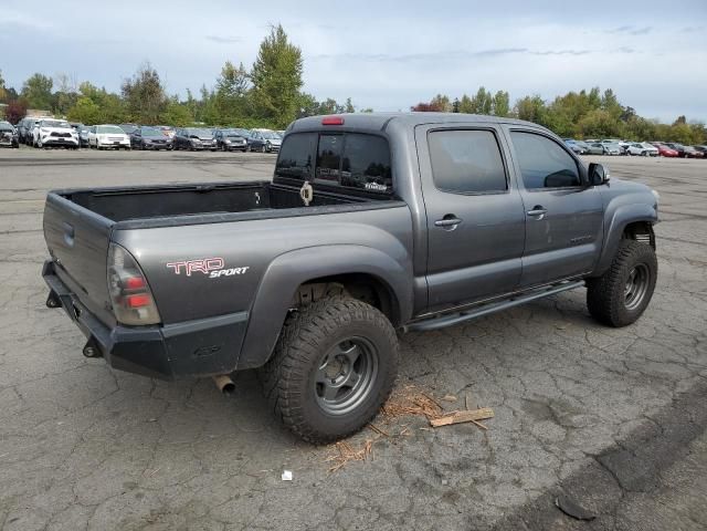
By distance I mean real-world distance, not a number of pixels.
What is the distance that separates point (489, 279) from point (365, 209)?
3.82 feet

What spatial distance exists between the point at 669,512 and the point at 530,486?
62 cm

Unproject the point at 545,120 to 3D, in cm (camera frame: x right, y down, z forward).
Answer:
(2667, -2021, 7606)

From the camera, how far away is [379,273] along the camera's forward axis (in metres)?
3.00

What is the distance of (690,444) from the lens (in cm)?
308

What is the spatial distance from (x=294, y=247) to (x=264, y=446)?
1.16 meters

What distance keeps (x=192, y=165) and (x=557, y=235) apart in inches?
769

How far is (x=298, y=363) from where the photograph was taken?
2752 millimetres

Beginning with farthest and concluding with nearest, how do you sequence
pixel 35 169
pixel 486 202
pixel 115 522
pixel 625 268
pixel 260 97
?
pixel 260 97, pixel 35 169, pixel 625 268, pixel 486 202, pixel 115 522

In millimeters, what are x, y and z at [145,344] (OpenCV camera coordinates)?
(-916, 347, 2404)

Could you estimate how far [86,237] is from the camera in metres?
2.69

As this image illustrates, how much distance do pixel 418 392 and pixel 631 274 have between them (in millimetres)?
2541

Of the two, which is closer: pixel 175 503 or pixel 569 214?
pixel 175 503

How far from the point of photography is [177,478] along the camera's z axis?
2.74 m

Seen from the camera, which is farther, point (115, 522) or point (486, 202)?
point (486, 202)

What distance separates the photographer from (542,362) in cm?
418

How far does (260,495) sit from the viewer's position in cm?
262

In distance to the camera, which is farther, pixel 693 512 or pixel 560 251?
pixel 560 251

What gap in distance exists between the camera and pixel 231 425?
127 inches

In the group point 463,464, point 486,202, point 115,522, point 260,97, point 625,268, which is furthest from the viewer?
point 260,97

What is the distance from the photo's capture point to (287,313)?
9.86 feet

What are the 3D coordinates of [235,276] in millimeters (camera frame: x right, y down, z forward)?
(-543, 48, 2523)

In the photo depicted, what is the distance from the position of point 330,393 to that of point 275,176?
6.88 ft
